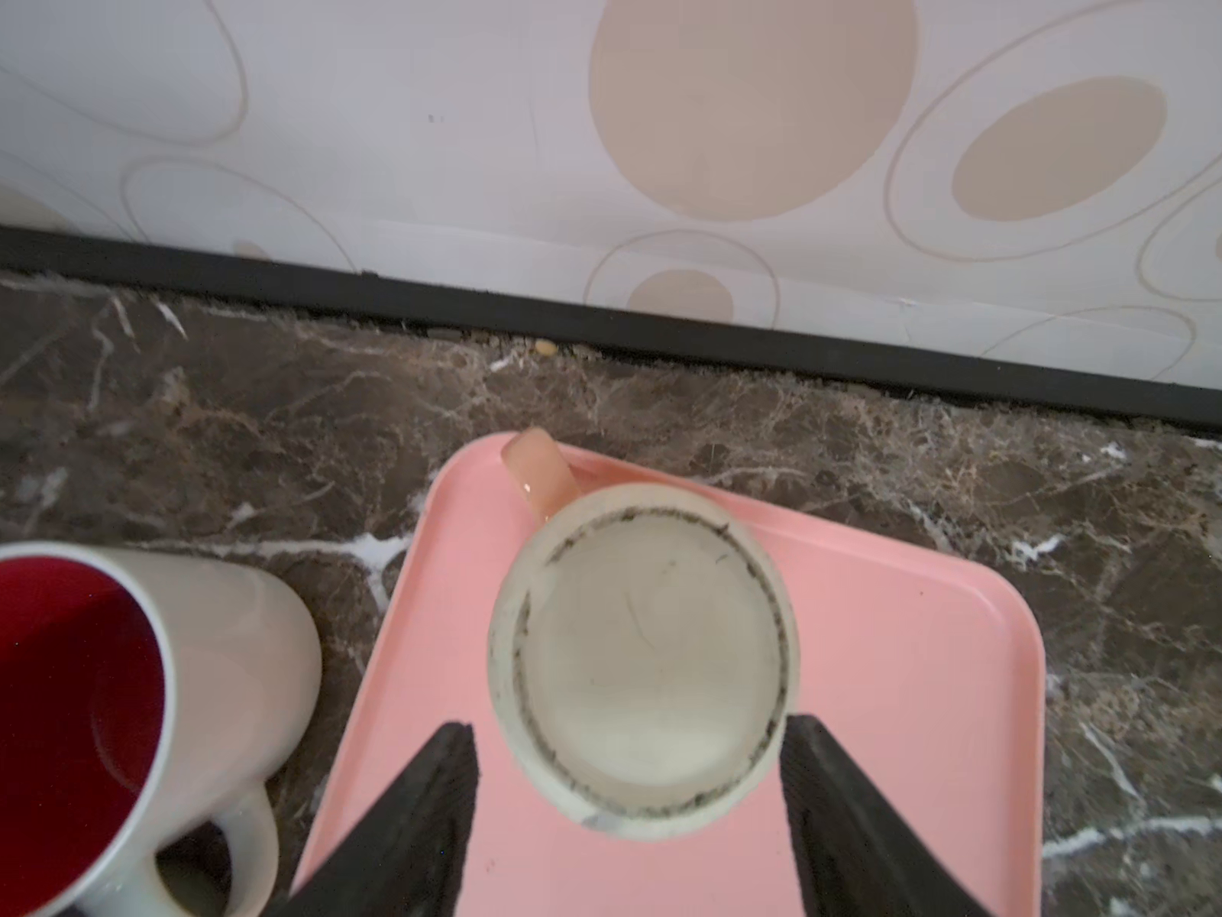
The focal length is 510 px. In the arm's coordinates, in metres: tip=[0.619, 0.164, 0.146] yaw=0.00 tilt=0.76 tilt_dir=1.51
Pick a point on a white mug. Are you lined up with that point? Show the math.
White mug: pixel (642, 632)
Spot straight below the gripper: (617, 718)
Offset right in the image ≈ 0.007 m
Offset up in the image ≈ 0.018 m
Image right, in the arm's axes = (cos(yaw), sin(yaw)) = (cos(0.00), sin(0.00)) = (1.000, 0.000)
Image up, in the arm's axes = (-sin(yaw), cos(yaw)) = (0.000, 1.000)
Move = offset right * image right + offset up * image up = 0.007 * (1.000, 0.000) + 0.018 * (0.000, 1.000) = (0.007, 0.018) m
Goal = tip + move = (0.619, 0.164) + (0.007, 0.018) = (0.626, 0.182) m
Length of the move = sqrt(0.007^2 + 0.018^2) = 0.019 m
Lined up (within 0.02 m)? 0.019 < 0.02, so yes
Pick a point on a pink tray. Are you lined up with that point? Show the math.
Pink tray: pixel (917, 632)
Spot straight below the gripper: (617, 718)
Offset right in the image ≈ 0.137 m
Offset up in the image ≈ 0.016 m
Image right, in the arm's axes = (cos(yaw), sin(yaw)) = (cos(0.00), sin(0.00)) = (1.000, 0.000)
Image up, in the arm's axes = (-sin(yaw), cos(yaw)) = (0.000, 1.000)
Move = offset right * image right + offset up * image up = 0.137 * (1.000, 0.000) + 0.016 * (0.000, 1.000) = (0.137, 0.016) m
Goal = tip + move = (0.619, 0.164) + (0.137, 0.016) = (0.756, 0.180) m
Length of the move = sqrt(0.137^2 + 0.016^2) = 0.138 m
Lined up (within 0.02 m)? 0.138 >= 0.02, so no
